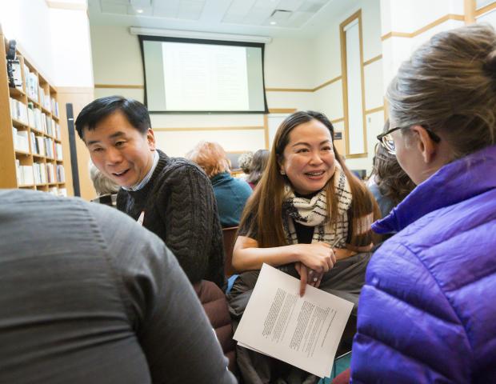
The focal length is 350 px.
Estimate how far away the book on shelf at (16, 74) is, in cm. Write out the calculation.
Opposite edges: (14, 59), (17, 87)
Physical span ≈ 26.0 cm
Span in the image = sqrt((17 - 14)^2 + (87 - 59)^2) = 28 px
Distance = focal length * physical span / span in the image = 350 * 26.0 / 28 = 325.0 cm
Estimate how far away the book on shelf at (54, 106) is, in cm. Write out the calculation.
Opposite edges: (54, 98), (56, 116)
Physical span ≈ 27.7 cm
Span in the image = sqrt((56 - 54)^2 + (116 - 98)^2) = 18 px
Distance = focal length * physical span / span in the image = 350 * 27.7 / 18 = 538.6 cm
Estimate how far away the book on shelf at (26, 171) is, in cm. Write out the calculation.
Opposite edges: (18, 160), (19, 186)
Physical span ≈ 27.4 cm
Span in the image = sqrt((19 - 18)^2 + (186 - 160)^2) = 26 px
Distance = focal length * physical span / span in the image = 350 * 27.4 / 26 = 368.8 cm
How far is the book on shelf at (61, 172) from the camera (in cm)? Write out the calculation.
Opposite edges: (60, 164), (61, 182)
Physical span ≈ 26.5 cm
Span in the image = sqrt((61 - 60)^2 + (182 - 164)^2) = 18 px
Distance = focal length * physical span / span in the image = 350 * 26.5 / 18 = 515.3 cm
